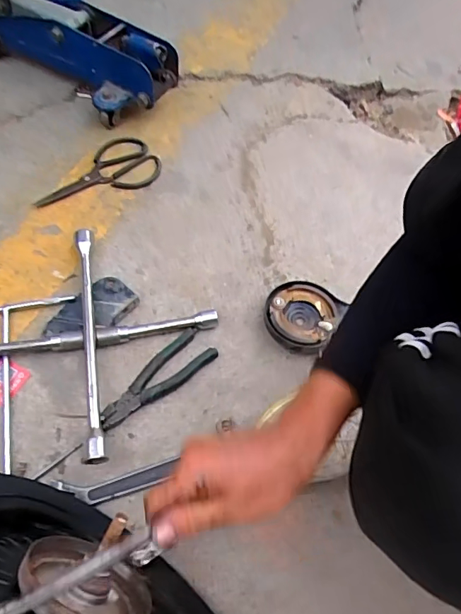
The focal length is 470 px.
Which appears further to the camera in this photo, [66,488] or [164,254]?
[164,254]

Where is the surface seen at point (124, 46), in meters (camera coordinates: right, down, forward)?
(-0.168, -0.410, 0.743)

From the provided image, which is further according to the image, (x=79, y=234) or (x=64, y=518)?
(x=79, y=234)

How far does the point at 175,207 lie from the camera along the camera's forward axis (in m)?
0.78

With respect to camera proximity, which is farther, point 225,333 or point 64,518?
point 225,333

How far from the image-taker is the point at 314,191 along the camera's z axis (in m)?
0.83

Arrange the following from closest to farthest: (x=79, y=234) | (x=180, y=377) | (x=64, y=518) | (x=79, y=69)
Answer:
(x=64, y=518) < (x=180, y=377) < (x=79, y=234) < (x=79, y=69)

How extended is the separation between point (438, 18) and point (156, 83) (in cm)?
77.0

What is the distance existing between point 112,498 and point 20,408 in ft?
0.55

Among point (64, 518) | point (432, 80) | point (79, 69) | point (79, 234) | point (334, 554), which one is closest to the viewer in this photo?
point (64, 518)

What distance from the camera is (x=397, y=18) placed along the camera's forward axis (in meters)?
1.13

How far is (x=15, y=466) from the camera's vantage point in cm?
56.6

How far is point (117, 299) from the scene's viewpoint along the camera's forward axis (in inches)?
26.65

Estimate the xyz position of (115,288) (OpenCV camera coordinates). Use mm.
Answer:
(-166, -26, 679)

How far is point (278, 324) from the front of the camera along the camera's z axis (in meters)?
0.67

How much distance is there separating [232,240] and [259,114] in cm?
29.6

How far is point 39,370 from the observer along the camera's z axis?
0.62 metres

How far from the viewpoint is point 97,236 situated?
0.73 meters

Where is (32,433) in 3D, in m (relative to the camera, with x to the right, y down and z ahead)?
(-0.250, 0.160, 0.588)

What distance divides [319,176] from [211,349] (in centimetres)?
39.6

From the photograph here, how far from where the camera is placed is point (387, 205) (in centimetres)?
83.2

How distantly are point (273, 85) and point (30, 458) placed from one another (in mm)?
808

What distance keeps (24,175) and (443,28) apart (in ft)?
3.29
